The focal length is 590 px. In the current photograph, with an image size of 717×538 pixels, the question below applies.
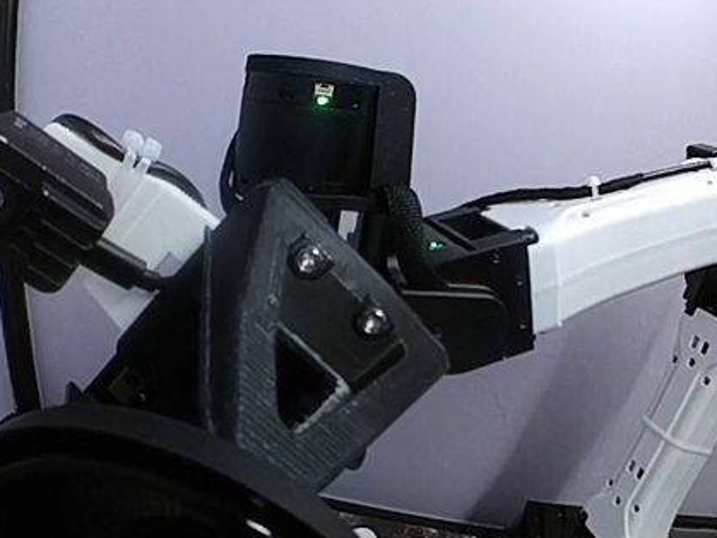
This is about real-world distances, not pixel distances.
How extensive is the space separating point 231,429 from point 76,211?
0.292 ft

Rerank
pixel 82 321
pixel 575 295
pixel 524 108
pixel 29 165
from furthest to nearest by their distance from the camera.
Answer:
pixel 82 321 → pixel 524 108 → pixel 575 295 → pixel 29 165

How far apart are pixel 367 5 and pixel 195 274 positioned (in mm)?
491

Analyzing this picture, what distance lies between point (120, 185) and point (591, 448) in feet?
2.066

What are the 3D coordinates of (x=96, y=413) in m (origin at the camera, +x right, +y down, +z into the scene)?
(-0.038, 0.021, 0.078)

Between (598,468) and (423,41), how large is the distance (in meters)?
0.524

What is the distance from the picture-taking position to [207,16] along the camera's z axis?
23.37 inches

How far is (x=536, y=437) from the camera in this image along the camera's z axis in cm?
64.5

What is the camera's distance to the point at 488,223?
0.287 meters

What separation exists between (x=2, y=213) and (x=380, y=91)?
0.144 metres

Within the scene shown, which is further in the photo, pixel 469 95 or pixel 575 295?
pixel 469 95

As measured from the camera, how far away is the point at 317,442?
0.108 meters

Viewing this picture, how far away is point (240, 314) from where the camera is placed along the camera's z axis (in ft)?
0.367

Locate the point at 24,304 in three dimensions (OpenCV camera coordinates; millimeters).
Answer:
(-473, 44, 741)

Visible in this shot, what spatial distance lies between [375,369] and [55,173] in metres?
0.098

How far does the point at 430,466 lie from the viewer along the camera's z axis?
681 millimetres

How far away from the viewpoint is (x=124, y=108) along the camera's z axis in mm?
641

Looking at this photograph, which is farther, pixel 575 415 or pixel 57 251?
pixel 575 415

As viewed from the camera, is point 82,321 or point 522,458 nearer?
point 522,458

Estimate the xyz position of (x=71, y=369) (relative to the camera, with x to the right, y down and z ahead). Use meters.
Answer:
(-0.408, 0.137, 0.756)

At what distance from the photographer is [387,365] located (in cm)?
13.7

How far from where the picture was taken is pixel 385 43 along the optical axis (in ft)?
1.864

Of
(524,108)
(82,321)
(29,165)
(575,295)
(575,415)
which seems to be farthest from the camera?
(82,321)
